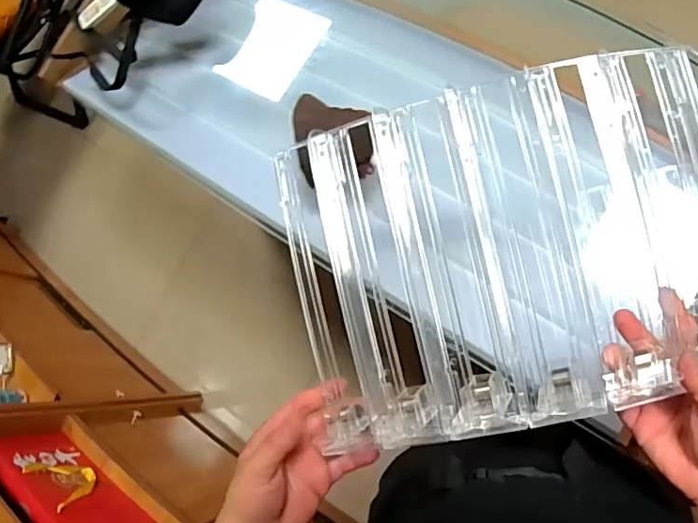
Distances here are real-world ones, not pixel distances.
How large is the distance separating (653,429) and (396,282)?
25.3 cm

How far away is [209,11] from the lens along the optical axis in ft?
3.433

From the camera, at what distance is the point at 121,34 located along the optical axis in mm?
837

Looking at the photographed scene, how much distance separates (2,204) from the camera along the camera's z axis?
226.0cm

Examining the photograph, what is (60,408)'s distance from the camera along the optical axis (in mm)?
1205

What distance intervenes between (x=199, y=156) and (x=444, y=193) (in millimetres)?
514

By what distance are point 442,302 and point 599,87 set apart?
0.721ft

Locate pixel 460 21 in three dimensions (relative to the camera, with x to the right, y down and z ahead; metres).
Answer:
(0.176, -0.414, 0.913)

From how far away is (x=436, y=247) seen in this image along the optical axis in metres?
0.469

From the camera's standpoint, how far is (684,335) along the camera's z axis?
39.9 centimetres

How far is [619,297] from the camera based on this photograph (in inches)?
16.35

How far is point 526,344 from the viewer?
17.22 inches

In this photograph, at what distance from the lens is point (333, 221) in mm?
507

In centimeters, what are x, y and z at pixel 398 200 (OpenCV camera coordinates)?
(4.1, -5.1, 47.9)

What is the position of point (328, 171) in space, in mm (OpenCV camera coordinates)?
(-20, -80, 509)

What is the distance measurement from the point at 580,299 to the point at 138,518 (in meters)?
1.003

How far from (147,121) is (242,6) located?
1.030 feet
